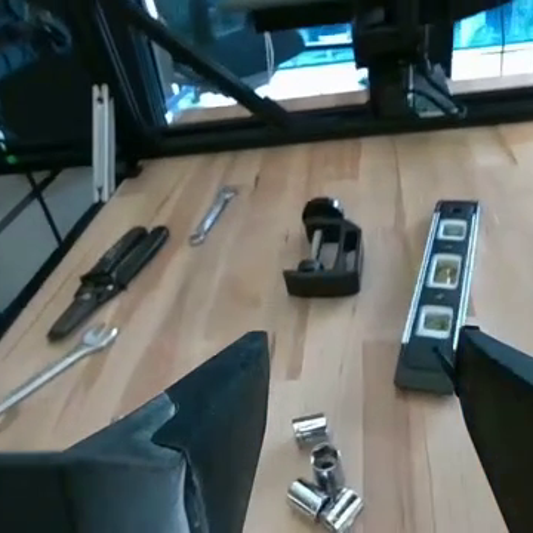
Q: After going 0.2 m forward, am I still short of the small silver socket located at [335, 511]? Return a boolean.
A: false
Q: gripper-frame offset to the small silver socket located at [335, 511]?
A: 0.003 m left, 0.159 m down and 0.100 m forward
